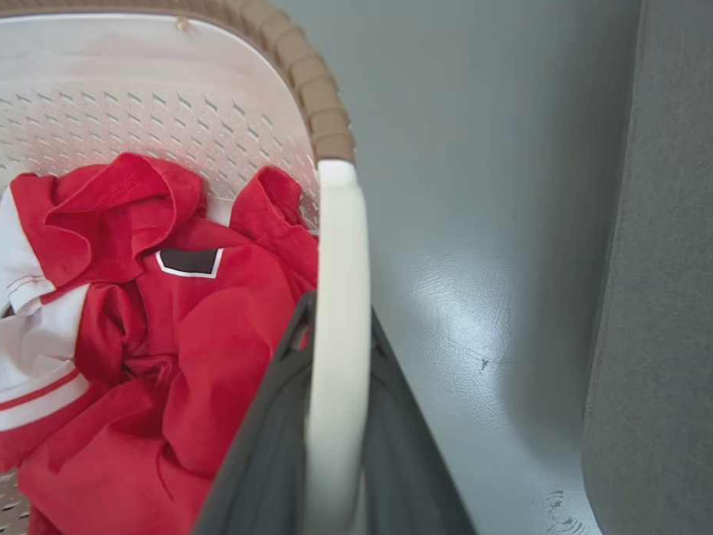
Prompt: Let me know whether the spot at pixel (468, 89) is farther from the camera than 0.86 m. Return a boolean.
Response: False

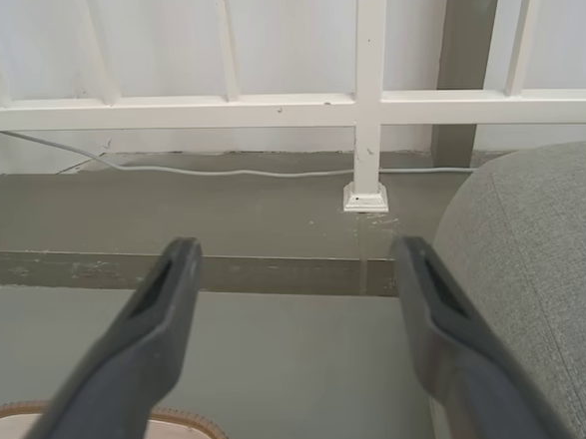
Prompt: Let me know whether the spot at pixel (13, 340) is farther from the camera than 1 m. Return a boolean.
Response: False

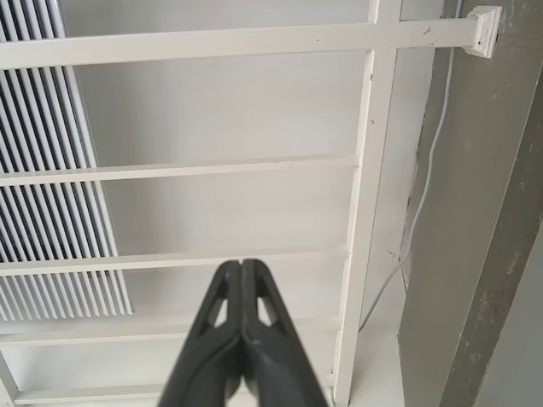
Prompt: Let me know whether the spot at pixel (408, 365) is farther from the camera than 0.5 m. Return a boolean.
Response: True

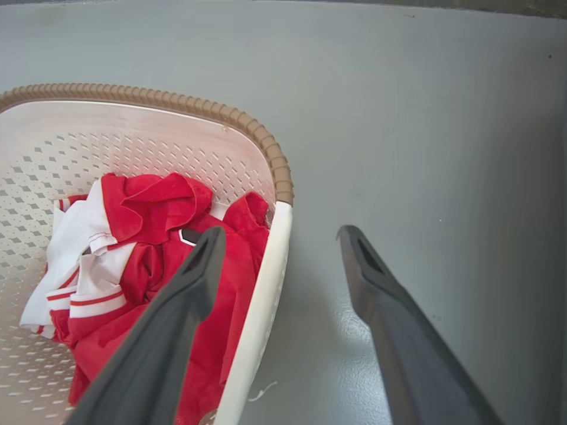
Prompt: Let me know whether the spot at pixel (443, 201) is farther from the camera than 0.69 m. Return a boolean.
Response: False

